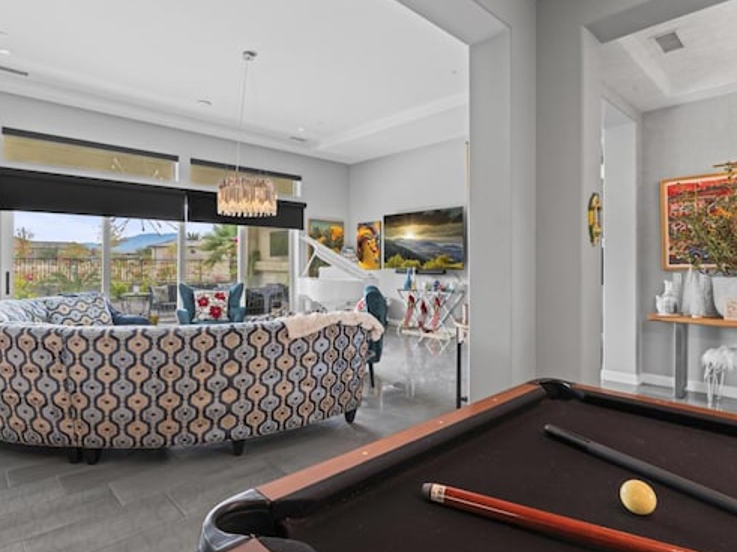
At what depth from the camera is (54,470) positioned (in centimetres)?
254

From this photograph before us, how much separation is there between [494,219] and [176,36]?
347 centimetres

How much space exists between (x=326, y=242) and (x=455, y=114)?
3.64 metres

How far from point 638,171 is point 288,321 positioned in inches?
158

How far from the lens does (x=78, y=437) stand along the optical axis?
102 inches

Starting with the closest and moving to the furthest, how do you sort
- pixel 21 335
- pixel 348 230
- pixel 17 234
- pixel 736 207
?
pixel 21 335 → pixel 736 207 → pixel 17 234 → pixel 348 230

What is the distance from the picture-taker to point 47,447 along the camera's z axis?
113 inches

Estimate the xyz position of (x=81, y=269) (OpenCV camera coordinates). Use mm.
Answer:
(-3953, -98, 5891)

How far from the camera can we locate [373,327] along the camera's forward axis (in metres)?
3.26

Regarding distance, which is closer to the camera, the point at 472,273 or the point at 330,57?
the point at 472,273

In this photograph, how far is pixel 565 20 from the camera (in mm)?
2644

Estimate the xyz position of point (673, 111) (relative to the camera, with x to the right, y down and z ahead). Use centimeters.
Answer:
(309, -167, 432)

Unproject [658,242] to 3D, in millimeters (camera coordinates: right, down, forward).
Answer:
(3005, -354, 4437)

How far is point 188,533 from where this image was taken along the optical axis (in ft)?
6.43

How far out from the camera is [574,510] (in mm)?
854

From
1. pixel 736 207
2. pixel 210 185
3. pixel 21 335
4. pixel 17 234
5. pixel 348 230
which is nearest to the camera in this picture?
pixel 21 335

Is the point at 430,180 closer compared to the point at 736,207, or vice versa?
the point at 736,207

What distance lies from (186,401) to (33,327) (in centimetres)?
100

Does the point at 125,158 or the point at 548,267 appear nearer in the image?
the point at 548,267

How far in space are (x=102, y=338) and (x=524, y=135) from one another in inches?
111

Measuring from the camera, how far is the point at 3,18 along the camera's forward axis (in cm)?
373

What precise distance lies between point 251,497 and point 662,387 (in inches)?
189

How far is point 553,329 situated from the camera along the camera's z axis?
8.83 ft
